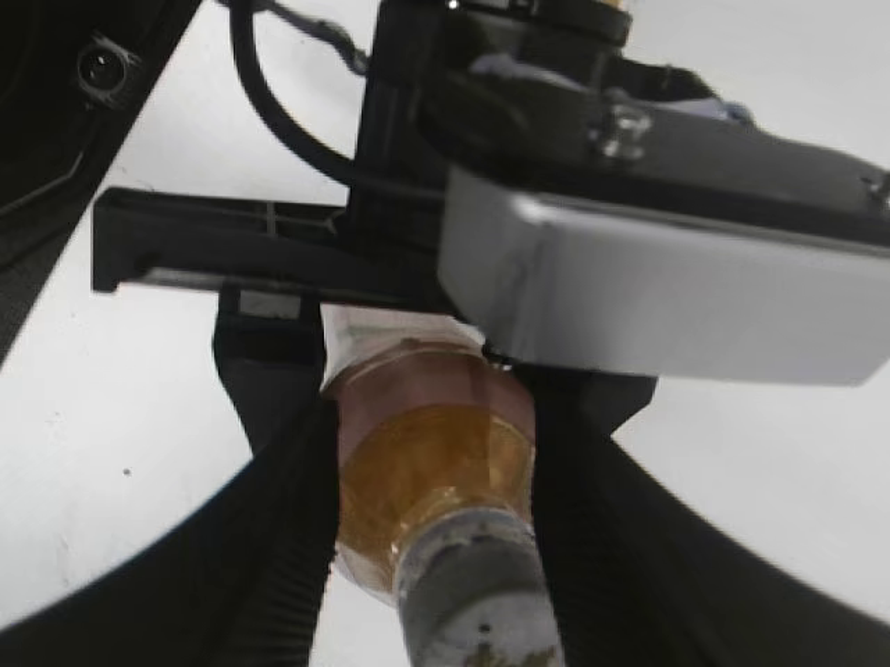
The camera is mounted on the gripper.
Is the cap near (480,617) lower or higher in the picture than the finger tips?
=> Lower.
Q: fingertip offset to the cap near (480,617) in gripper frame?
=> Right by 5 mm, down by 14 mm, back by 23 mm.
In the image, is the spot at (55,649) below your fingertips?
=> Yes.
